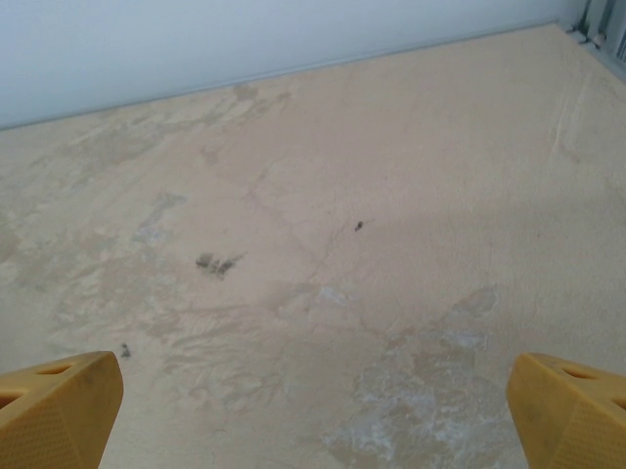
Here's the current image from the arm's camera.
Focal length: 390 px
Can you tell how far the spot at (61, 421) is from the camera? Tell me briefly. About 75 millimeters.
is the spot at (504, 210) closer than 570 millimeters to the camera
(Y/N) Y
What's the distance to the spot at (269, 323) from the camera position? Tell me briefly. About 220 millimeters from the camera.
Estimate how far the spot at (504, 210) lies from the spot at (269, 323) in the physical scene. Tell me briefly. Looks like 162 millimeters.
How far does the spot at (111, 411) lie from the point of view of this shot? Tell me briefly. The depth is 92 millimeters.
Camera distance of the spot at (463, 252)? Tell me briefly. Its depth is about 226 millimeters.
